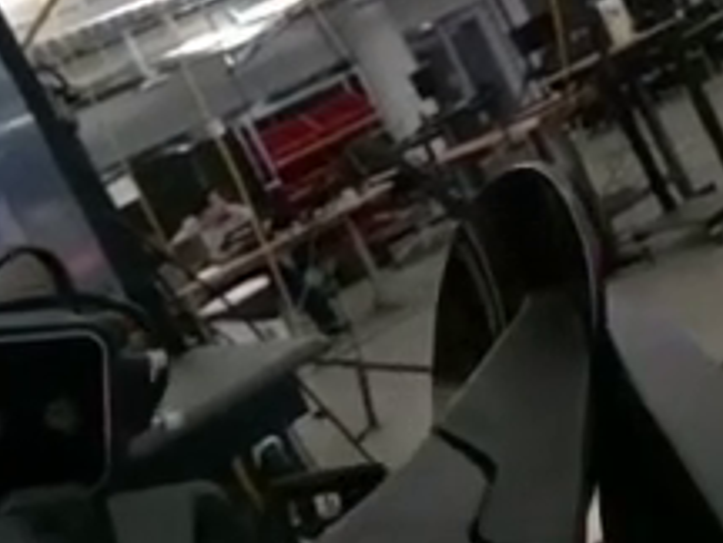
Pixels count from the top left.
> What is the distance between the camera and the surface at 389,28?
570 cm
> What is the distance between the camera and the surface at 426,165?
582 cm
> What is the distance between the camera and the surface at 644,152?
512 cm
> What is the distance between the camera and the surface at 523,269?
11 cm
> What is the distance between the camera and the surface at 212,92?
557 cm
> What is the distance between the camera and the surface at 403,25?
570 cm
